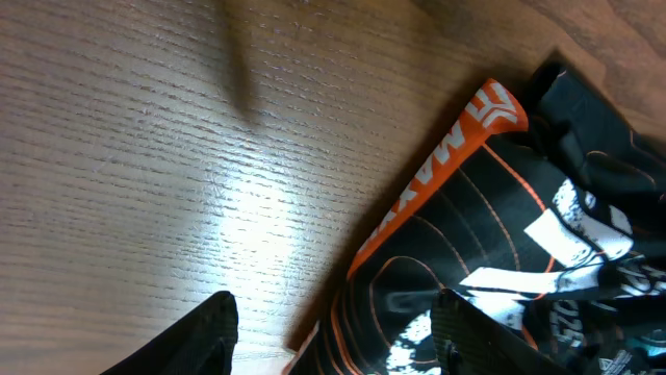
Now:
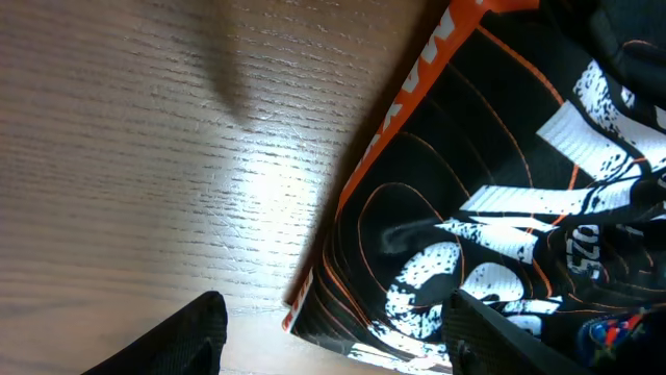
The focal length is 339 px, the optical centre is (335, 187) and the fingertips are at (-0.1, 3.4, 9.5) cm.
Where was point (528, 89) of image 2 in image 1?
[519, 197]
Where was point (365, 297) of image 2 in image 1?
[369, 350]
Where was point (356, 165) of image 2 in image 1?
[370, 233]
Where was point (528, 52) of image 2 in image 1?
[521, 170]
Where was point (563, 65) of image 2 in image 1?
[545, 181]
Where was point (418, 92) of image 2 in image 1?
[432, 185]
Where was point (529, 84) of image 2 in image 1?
[520, 194]
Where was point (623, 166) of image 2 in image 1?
[588, 257]
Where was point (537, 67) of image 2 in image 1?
[527, 182]
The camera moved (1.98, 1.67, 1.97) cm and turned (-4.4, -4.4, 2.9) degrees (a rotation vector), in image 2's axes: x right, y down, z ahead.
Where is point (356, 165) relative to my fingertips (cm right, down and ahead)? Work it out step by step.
Match in image 1: (370, 233)
Lens distortion: small
With the camera's turn undone = (370, 233) rotated by (4.4, 4.4, -2.9) degrees = (398, 205)
Disparity in x = 398 - 356 = 42 px
Pixels from centre = 398 - 335 = 63 px
Depth = (focal length × move right - pixels from centre × move ahead) / disparity = (339 × 1.98 - 63 × 1.97) / 42 = (671.22 - 124.11) / 42 = 547.11 / 42 = 13.0 cm
Right of the camera = (x - centre x) × depth / focal length = (356 - 335) × 13.0 / 339 = 0.8 cm
Down from the camera = (y - centre y) × depth / focal length = (165 - 187) × 13.0 / 339 = -0.8 cm
Offset = (right, down, depth) - fingertips = (0.8, -0.8, 13.0) - (-0.1, 3.4, 9.5) = (0.9, -4.2, 3.5) cm
If I closed now, would that point be between the fingertips? no
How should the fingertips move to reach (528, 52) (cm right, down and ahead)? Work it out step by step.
Match in image 1: (521, 170)
Lens distortion: small
With the camera's turn undone = (521, 170) rotated by (4.4, 4.4, -2.9) degrees = (556, 132)
Disparity in y = 132 - 52 = 80 px
Pixels from centre = 132 - 187 = -55 px
Depth = (focal length × move down - pixels from centre × move ahead) / disparity = (339 × 1.67 - (-55) × 1.97) / 80 = (566.13 - (-108.35)) / 80 = 674.48 / 80 = 8.4 cm
Right of the camera = (x - centre x) × depth / focal length = (528 - 335) × 8.4 / 339 = 4.8 cm
Down from the camera = (y - centre y) × depth / focal length = (52 - 187) × 8.4 / 339 = -3.3 cm
Offset = (right, down, depth) - fingertips = (4.8, -3.3, 8.4) - (-0.1, 3.4, 9.5) = (4.9, -6.7, -1.1) cm
If I closed now, would that point be between the fingertips? no
